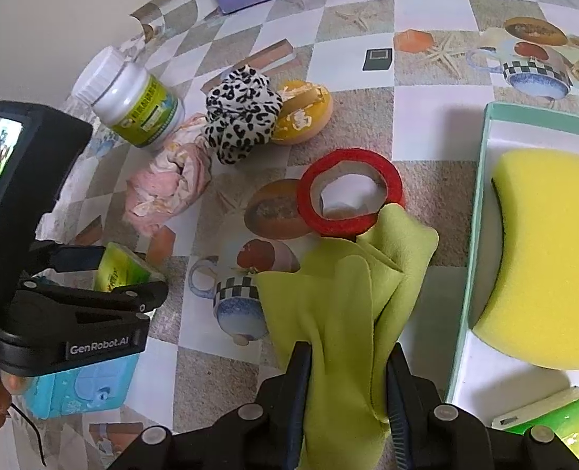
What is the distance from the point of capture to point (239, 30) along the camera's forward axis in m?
0.302

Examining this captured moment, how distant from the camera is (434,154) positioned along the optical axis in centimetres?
16.7

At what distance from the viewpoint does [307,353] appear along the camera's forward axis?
103 mm

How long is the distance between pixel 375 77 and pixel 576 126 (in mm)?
136

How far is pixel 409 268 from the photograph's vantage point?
0.117 meters

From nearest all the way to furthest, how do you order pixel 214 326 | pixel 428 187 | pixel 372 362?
pixel 372 362 → pixel 428 187 → pixel 214 326

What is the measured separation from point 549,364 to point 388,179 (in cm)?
11.8

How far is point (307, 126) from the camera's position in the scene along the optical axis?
7.57 inches

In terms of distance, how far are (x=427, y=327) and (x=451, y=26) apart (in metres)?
0.225

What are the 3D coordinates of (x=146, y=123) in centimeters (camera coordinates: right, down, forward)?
(-12.3, -9.5, 24.5)

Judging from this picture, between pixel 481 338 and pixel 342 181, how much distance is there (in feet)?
0.378

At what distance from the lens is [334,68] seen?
22.1cm

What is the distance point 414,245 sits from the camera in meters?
0.124

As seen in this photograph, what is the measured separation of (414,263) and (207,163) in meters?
0.169

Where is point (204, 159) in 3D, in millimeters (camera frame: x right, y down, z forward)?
(-62, -54, 223)

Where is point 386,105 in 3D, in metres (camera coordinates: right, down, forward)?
(0.059, -0.085, 0.191)

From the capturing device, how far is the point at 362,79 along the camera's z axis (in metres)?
0.206

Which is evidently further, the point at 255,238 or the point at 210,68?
the point at 210,68

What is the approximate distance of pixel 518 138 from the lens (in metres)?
0.139

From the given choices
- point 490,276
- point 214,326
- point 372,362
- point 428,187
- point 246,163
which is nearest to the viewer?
point 372,362

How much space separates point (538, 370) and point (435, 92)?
0.573ft

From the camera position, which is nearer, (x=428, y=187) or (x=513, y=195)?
(x=513, y=195)
